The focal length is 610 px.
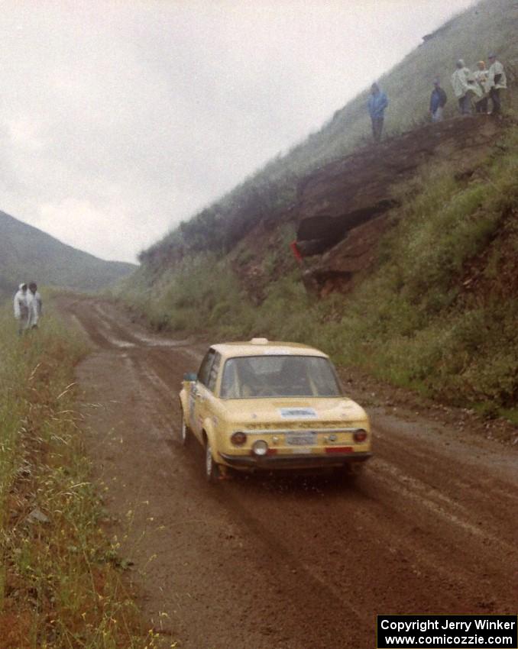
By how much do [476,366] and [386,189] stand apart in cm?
1001

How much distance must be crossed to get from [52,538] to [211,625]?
1.46 meters

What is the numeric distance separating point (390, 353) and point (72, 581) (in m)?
9.69

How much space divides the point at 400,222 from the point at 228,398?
12.0 metres

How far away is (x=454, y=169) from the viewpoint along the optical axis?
56.5 ft

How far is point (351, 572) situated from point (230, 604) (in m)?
0.95

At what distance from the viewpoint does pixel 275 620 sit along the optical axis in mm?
3904

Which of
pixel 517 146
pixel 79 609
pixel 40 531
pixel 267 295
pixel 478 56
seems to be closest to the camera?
pixel 79 609

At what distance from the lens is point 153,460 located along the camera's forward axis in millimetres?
7742

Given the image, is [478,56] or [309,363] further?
[478,56]

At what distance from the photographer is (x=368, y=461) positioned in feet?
24.4

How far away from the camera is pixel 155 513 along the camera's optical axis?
5.89 metres

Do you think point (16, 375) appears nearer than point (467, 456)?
No

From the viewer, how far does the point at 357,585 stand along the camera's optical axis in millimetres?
4301

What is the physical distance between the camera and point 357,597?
163 inches

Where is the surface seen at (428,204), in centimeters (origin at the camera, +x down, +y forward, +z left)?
(-331, 1680, -467)

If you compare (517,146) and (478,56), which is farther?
(478,56)

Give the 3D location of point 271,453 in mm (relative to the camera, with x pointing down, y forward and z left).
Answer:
(1292, 6098, -126)

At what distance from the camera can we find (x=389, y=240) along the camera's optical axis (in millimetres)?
17312

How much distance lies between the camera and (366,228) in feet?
60.5

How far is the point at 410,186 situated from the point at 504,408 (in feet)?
35.0

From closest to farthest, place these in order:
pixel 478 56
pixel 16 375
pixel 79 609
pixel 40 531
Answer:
1. pixel 79 609
2. pixel 40 531
3. pixel 16 375
4. pixel 478 56

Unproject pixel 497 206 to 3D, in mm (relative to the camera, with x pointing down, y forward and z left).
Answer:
(-2481, 12844, -5018)
